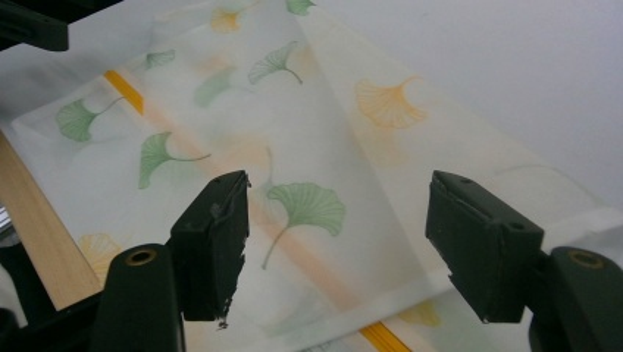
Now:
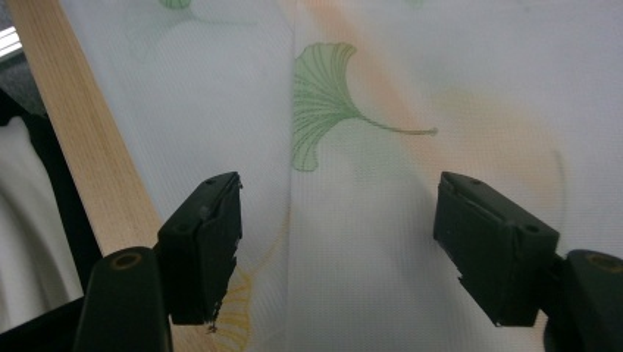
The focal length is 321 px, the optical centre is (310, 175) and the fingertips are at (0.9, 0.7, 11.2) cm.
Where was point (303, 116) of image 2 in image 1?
[143, 166]
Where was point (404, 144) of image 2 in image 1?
[195, 164]
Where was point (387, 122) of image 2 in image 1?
[186, 157]
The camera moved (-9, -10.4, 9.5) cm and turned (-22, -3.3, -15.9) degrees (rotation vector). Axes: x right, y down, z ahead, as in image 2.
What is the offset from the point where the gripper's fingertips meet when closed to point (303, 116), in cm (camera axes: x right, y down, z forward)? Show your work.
Match in image 1: (143, 166)
Lens distortion: small
With the camera's turn undone = (143, 166) rotated by (22, 3.3, 15.9) degrees = (175, -11)
Shift in x = 175 - 303 = -128 px
Pixels from centre = 175 - 310 = -135 px
Depth = (focal length * move right - pixels from centre * move ahead) / shift = (321 * (-9) - (-135) * 9.5) / (-128) = (-2889 - (-1282.5)) / (-128) = -1606.5 / (-128) = 12.6 cm
Right of the camera = (x - centre x) * depth / focal length = (303 - 310) * 12.6 / 321 = -0.3 cm
Down from the camera = (y - centre y) * depth / focal length = (116 - 175) * 12.6 / 321 = -2.3 cm
From the fingertips = (right, down, depth) - fingertips = (-0.3, -2.3, 12.6) - (0.9, 0.7, 11.2) = (-1.2, -3.0, 1.4) cm
Would closing now pinch that exact spot? no
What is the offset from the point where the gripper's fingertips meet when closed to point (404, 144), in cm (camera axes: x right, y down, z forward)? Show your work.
Match in image 1: (195, 164)
Lens distortion: small
With the camera's turn undone = (195, 164) rotated by (22, 3.3, 15.9) degrees = (230, 2)
Shift in x = 230 - 404 = -174 px
Pixels from centre = 230 - 310 = -80 px
Depth = (focal length * move right - pixels from centre * move ahead) / shift = (321 * (-9) - (-80) * 9.5) / (-174) = (-2889 - (-760)) / (-174) = -2129 / (-174) = 12.2 cm
Right of the camera = (x - centre x) * depth / focal length = (404 - 310) * 12.2 / 321 = 3.6 cm
Down from the camera = (y - centre y) * depth / focal length = (144 - 175) * 12.2 / 321 = -1.2 cm
From the fingertips = (right, down, depth) - fingertips = (3.6, -1.2, 12.2) - (0.9, 0.7, 11.2) = (2.7, -1.9, 1.0) cm
Would closing now pinch that exact spot? maybe
